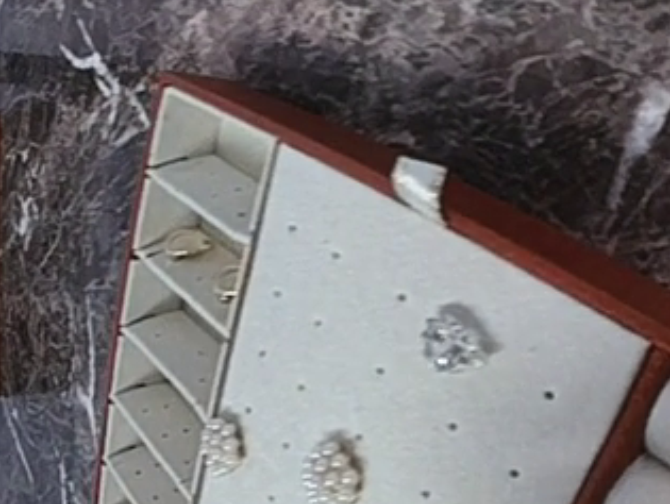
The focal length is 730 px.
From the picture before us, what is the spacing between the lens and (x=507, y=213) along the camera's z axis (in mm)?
117

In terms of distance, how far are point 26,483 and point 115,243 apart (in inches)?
7.62

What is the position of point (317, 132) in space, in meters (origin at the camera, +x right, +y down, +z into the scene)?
(-0.004, -0.025, 0.151)

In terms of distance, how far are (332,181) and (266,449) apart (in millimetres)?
61

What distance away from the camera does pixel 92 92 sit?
0.29m

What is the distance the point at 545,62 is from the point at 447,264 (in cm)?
4.5

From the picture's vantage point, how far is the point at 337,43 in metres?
0.17

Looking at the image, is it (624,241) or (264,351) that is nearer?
(624,241)

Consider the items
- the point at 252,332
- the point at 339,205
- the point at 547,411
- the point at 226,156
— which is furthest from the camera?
the point at 226,156

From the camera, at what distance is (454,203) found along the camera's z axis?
0.12 meters

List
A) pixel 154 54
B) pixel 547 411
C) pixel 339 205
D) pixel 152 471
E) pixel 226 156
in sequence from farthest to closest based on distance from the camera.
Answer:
pixel 154 54
pixel 152 471
pixel 226 156
pixel 339 205
pixel 547 411

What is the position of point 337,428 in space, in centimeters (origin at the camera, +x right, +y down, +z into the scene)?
(0.0, 3.4, 13.8)

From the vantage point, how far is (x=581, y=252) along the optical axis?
0.11m

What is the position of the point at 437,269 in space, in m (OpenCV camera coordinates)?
(0.017, 0.003, 0.119)

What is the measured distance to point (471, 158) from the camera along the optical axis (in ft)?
0.47

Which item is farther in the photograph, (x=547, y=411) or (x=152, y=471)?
(x=152, y=471)

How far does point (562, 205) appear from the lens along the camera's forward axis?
127 millimetres

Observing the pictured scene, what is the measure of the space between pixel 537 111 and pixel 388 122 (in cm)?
3.9

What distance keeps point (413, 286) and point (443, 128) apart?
4.2 centimetres

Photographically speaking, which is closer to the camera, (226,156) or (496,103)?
(496,103)

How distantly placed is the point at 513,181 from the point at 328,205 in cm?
3.5

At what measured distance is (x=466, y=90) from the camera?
14.4cm

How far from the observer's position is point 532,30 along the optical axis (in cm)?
13.2
